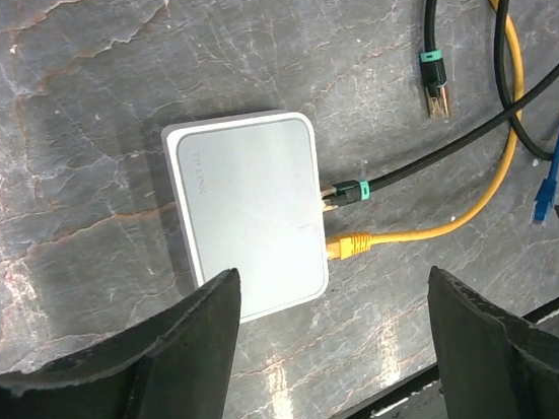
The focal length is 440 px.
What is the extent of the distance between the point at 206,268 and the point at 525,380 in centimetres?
17.2

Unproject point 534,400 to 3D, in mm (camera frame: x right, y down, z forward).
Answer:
(39, 29, 62)

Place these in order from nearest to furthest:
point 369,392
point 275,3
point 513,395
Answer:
point 513,395
point 275,3
point 369,392

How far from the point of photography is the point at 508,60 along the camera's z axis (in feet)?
0.98

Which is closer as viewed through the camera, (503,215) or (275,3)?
(275,3)

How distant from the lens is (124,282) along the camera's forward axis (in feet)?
0.75

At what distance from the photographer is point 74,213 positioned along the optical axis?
0.21 meters

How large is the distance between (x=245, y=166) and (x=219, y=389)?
0.12 metres

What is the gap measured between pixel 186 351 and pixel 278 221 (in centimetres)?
13.8

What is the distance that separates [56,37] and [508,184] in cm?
31.1

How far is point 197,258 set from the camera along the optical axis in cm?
21.8

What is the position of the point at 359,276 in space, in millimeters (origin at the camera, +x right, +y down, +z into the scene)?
(54, 45, 291)

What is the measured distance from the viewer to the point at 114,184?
21.6cm

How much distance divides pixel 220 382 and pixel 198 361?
23 mm

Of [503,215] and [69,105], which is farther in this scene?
[503,215]

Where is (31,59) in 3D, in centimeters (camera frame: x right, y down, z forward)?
(-9.8, -6.0, 19.2)

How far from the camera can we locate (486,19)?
282mm

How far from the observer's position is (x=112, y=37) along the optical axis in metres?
0.20

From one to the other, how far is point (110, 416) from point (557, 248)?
43.3 cm

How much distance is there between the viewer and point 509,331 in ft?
0.27

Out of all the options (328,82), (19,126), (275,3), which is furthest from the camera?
(328,82)

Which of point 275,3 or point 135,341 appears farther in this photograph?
point 275,3

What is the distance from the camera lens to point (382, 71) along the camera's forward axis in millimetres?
260
